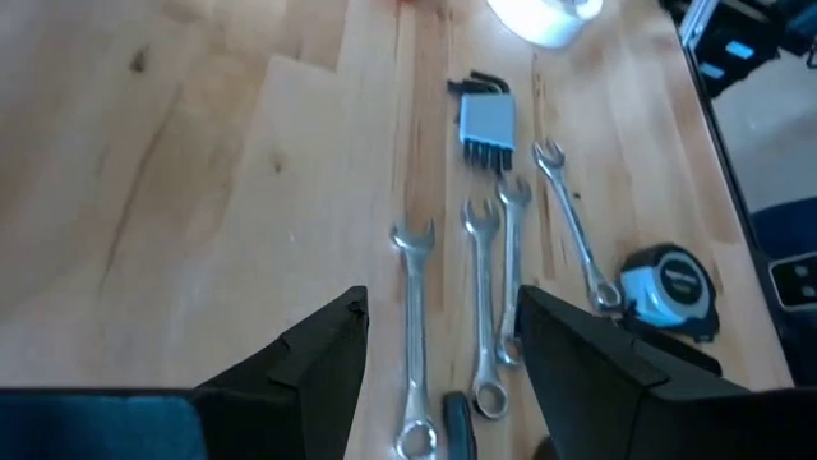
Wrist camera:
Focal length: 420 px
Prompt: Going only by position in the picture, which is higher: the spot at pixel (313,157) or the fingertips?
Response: the spot at pixel (313,157)

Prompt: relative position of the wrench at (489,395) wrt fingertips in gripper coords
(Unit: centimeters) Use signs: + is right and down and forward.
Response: +3.5, +11.4, +9.6

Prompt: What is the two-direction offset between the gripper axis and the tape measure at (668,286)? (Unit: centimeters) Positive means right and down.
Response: +16.7, +7.6

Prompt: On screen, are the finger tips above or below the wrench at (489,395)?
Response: above

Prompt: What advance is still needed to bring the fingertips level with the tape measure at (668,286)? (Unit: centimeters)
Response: 15.9

